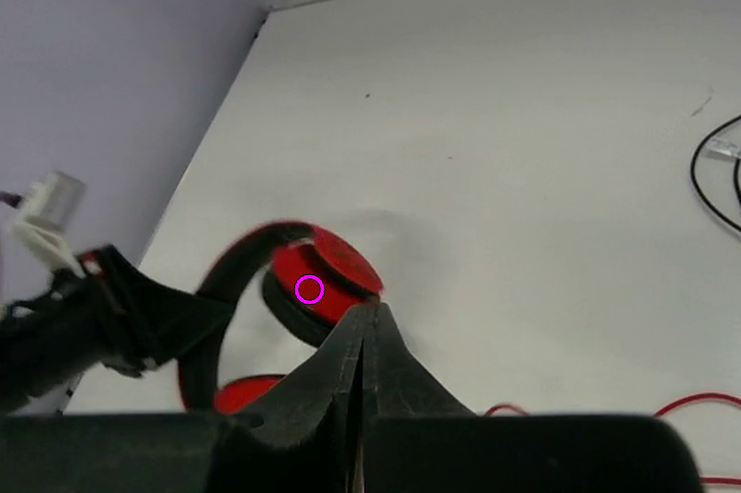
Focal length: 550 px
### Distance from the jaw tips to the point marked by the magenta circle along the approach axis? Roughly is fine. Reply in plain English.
About 130 mm.

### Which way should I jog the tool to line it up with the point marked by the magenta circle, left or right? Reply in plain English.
Should be left.

